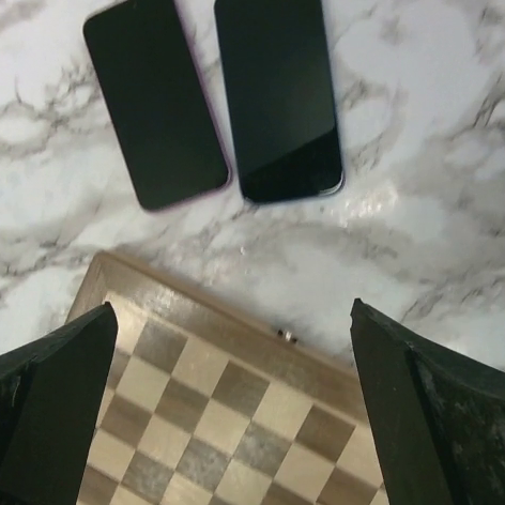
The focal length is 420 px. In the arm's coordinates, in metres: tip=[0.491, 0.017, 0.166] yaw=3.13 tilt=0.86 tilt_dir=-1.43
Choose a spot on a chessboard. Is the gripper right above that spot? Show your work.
Chessboard: pixel (224, 419)
Spot straight below the gripper: (278, 282)
Error right in the picture: about -0.035 m
Error up in the picture: about -0.090 m
Picture right, in the arm's axes = (cos(yaw), sin(yaw)) = (cos(3.13), sin(3.13)) = (-1.000, 0.012)
Picture up, in the arm's axes = (-sin(yaw), cos(yaw)) = (-0.012, -1.000)
Move = error right * picture right + error up * picture up = -0.035 * (-1.000, 0.012) + (-0.090) * (-0.012, -1.000) = (0.036, 0.090) m
Target = tip + move = (0.491, 0.017) + (0.036, 0.090) = (0.527, 0.107) m
Distance to move = sqrt(0.036^2 + 0.090^2) = 0.097 m
Lined up (within 0.02 m)? 0.097 >= 0.02, so no
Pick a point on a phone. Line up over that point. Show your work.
Phone: pixel (146, 72)
Spot straight below the gripper: (278, 282)
Error right in the picture: about -0.090 m
Error up in the picture: about 0.147 m
Picture right, in the arm's axes = (cos(yaw), sin(yaw)) = (cos(3.13), sin(3.13)) = (-1.000, 0.012)
Picture up, in the arm's axes = (-sin(yaw), cos(yaw)) = (-0.012, -1.000)
Move = error right * picture right + error up * picture up = -0.090 * (-1.000, 0.012) + 0.147 * (-0.012, -1.000) = (0.088, -0.148) m
Target = tip + move = (0.491, 0.017) + (0.088, -0.148) = (0.579, -0.131) m
Distance to move = sqrt(0.088^2 + (-0.148)^2) = 0.172 m
Already lined up (within 0.02 m)? 0.172 >= 0.02, so no
